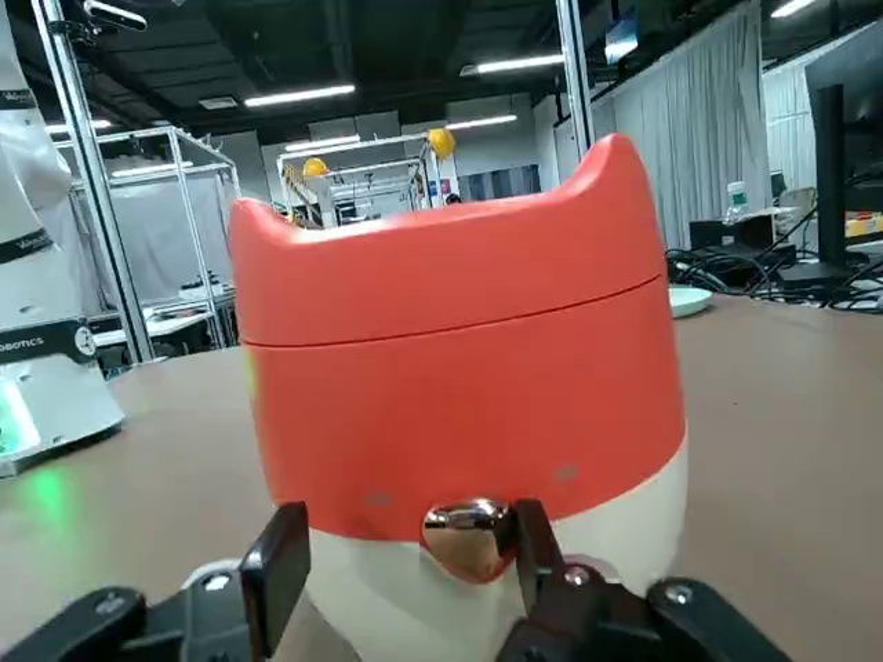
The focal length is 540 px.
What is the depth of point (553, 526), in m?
0.160
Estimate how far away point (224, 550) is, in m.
0.343
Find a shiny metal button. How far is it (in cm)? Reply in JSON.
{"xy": [468, 534], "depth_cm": 15.1}
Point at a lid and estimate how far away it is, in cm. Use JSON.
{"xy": [457, 262], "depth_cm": 14.3}
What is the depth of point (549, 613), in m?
0.093
